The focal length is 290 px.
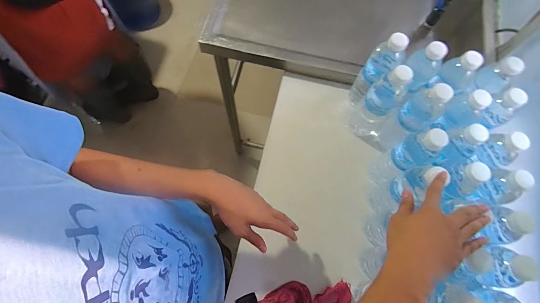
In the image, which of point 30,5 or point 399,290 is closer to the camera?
point 399,290

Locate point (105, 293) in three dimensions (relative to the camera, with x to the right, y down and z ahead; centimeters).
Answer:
(-13.6, 11.7, 23.8)

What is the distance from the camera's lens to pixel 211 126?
1.683 m

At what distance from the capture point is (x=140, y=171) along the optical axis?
41.3 cm

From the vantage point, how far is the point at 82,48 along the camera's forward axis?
3.511 feet

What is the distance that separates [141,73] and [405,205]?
57.58 inches

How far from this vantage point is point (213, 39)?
70.1 centimetres

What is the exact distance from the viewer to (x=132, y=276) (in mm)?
272

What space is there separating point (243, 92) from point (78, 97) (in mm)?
854

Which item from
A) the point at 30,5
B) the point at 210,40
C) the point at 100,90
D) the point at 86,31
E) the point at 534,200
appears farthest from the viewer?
the point at 100,90

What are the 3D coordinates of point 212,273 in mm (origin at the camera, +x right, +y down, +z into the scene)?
(-93, 197, 463)

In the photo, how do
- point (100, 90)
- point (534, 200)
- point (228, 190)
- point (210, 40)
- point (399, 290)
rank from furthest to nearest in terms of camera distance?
point (100, 90) → point (210, 40) → point (534, 200) → point (228, 190) → point (399, 290)

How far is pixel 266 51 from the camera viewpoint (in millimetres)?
704

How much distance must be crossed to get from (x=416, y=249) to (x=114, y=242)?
317 mm

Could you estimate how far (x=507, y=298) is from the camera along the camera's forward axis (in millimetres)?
401

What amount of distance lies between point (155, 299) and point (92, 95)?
4.965ft

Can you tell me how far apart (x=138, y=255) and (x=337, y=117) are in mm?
532

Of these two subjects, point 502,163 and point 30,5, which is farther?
point 30,5

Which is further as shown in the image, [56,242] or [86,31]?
[86,31]

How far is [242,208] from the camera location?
0.430 m

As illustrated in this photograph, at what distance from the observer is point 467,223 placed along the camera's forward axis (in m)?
0.374

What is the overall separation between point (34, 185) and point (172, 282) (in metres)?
0.197

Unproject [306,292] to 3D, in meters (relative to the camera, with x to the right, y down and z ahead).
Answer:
(0.069, 0.270, 0.552)
